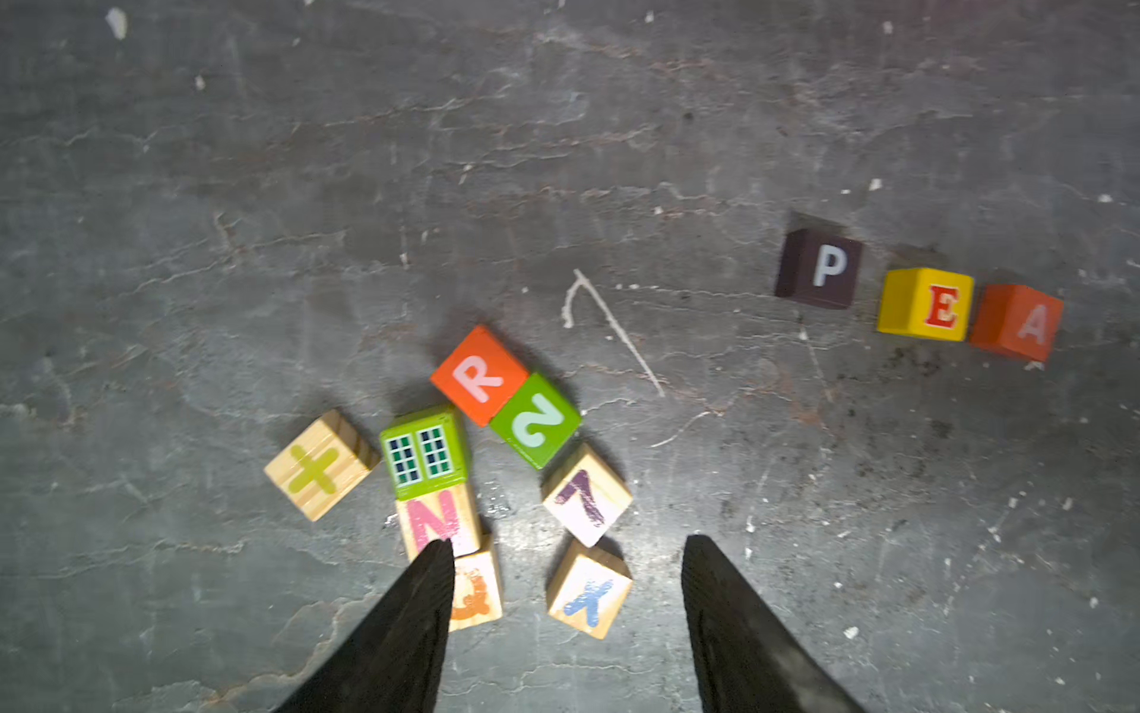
(1) What does the green cube @ (536, 422) measure across? Give it in millimeters. Just the number.
Solution: 29
(2) Next: the green cube @ (536, 422) or the orange block @ (1019, 315), which is closer to the camera?
Solution: green cube
(3) How long would a straight line from the orange block @ (1019, 315) to the green cube @ (536, 422) be? Give it in millimeters. Just the number.
Solution: 240
